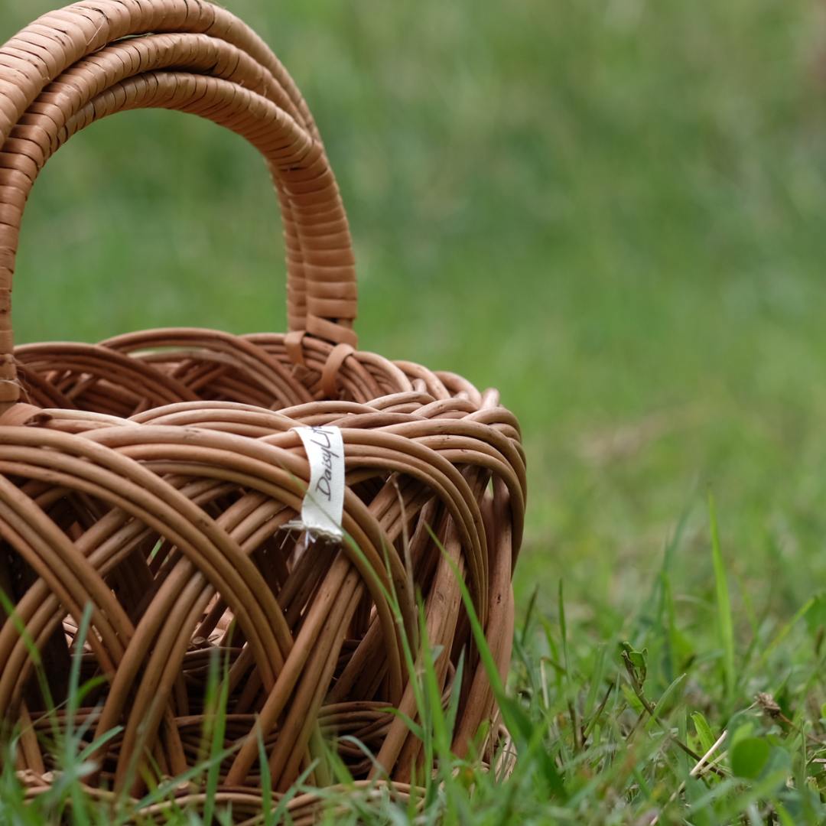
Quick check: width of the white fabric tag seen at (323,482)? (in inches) About 0.5 in.
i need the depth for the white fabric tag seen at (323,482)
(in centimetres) About 61.3 cm from the camera.
